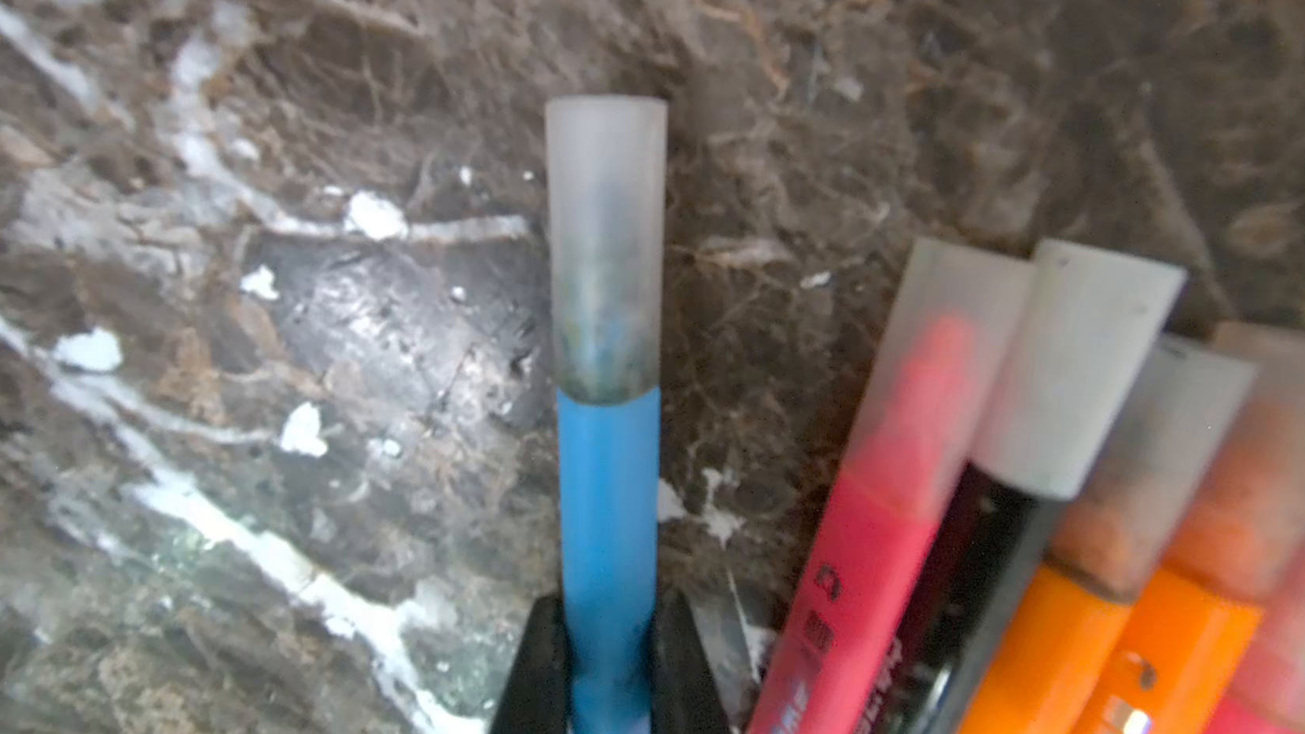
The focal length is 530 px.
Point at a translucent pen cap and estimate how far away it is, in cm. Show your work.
Pixel: (1191, 387)
Endpoints: (1090, 580), (1209, 350)
Apparent size = sqrt((1209 - 1090)^2 + (580 - 350)^2) = 259 px
True size: about 3.5 cm
Depth = focal length * true size / apparent size = 530 * 3.5 / 259 = 7.2 cm
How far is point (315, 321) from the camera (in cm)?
8.8
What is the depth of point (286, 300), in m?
0.087
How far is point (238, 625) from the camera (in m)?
0.107
